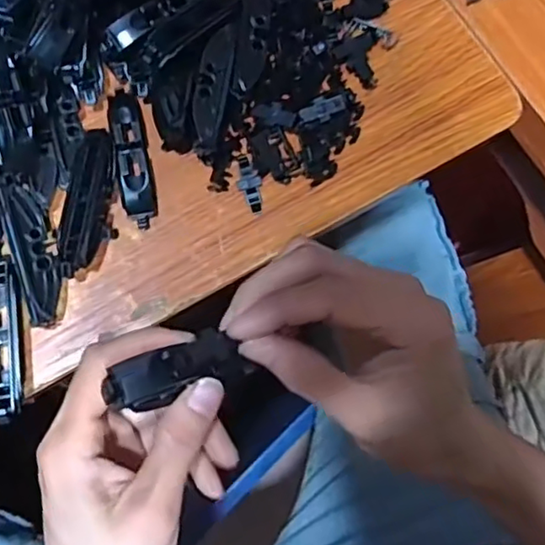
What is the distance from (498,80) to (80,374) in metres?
0.309

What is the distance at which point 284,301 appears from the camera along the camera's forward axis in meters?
0.244

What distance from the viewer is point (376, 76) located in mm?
374

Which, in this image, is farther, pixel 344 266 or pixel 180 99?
pixel 180 99

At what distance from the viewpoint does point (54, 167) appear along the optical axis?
0.314 meters

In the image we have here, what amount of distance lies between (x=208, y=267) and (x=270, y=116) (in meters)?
0.095

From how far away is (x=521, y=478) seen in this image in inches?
11.51

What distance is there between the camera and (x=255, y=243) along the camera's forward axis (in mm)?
343

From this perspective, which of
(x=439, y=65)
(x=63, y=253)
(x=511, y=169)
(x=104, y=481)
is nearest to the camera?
(x=104, y=481)

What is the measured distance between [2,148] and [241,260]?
14.3cm

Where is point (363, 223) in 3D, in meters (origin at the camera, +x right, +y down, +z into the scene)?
(0.083, -0.048, 0.581)

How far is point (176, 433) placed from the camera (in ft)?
0.789

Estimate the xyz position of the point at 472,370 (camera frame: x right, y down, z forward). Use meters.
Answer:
(0.156, 0.074, 0.530)

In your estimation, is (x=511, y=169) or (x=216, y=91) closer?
(x=216, y=91)

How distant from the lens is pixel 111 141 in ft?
1.041

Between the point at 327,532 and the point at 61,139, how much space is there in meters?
0.326

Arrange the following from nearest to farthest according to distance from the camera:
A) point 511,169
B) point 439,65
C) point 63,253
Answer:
point 63,253 → point 439,65 → point 511,169

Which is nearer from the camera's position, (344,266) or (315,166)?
(344,266)

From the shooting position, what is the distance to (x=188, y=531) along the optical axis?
1.872ft

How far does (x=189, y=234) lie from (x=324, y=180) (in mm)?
84

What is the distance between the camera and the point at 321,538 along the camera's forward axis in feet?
1.506

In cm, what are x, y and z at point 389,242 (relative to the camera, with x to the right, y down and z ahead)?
(10.3, -3.1, 57.0)

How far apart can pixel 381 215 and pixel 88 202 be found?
1.134ft
